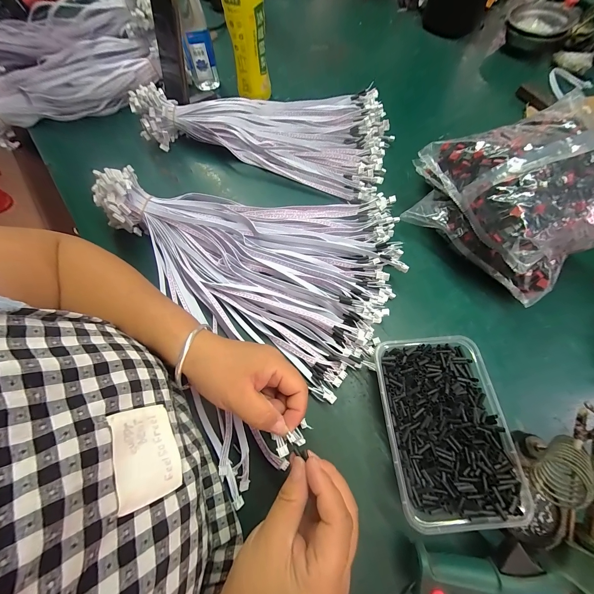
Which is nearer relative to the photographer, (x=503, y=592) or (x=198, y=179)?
(x=503, y=592)

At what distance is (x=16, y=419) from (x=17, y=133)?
0.67 m

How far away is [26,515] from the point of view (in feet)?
0.40

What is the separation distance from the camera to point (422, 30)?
0.63 m

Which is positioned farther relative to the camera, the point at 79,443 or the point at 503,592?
the point at 503,592

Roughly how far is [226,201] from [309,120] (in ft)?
0.77

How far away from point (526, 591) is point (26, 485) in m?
0.35

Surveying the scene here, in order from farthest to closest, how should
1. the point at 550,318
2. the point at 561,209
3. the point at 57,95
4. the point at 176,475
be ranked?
the point at 57,95 > the point at 550,318 > the point at 561,209 > the point at 176,475

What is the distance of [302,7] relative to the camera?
0.71 metres

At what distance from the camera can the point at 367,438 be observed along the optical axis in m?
0.28

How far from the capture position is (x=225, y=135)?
44.0 cm

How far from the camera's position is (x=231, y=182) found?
0.45 meters

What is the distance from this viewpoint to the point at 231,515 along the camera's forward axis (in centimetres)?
23.9

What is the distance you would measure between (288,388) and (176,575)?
0.13 meters

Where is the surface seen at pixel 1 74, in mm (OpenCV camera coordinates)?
(-598, -450, 523)

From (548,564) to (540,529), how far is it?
49 millimetres

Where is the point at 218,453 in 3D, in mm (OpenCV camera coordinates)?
(-80, 160, 263)

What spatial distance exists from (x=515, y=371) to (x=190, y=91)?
75.2cm

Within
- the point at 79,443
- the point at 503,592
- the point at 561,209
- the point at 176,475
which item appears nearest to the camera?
the point at 79,443

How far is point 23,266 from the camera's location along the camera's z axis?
8.79 inches

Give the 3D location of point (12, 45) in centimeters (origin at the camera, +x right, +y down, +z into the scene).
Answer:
(-57.8, -51.1, 52.4)

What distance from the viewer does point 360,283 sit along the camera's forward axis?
33.2 centimetres

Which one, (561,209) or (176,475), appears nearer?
(176,475)
